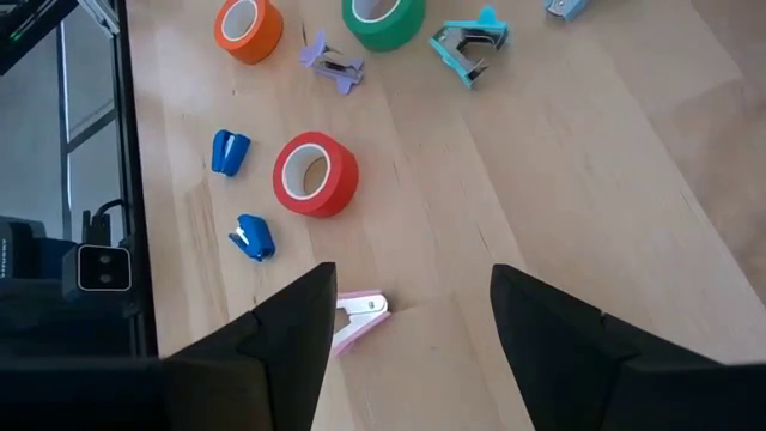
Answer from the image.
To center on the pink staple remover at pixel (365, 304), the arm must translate left.
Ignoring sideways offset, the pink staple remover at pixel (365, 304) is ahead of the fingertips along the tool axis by 4.9 in.
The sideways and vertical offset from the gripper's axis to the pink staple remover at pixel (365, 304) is 0.9 in to the left and 3.6 in down.
